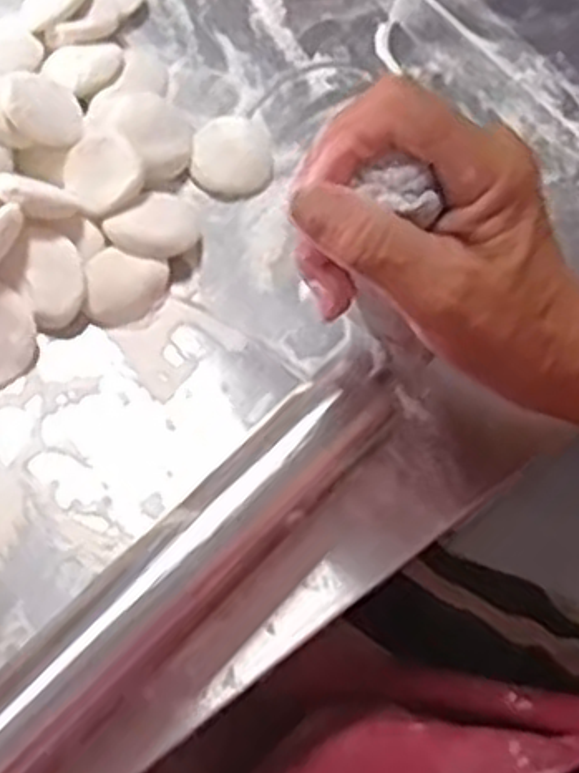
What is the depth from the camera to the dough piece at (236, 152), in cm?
46.7
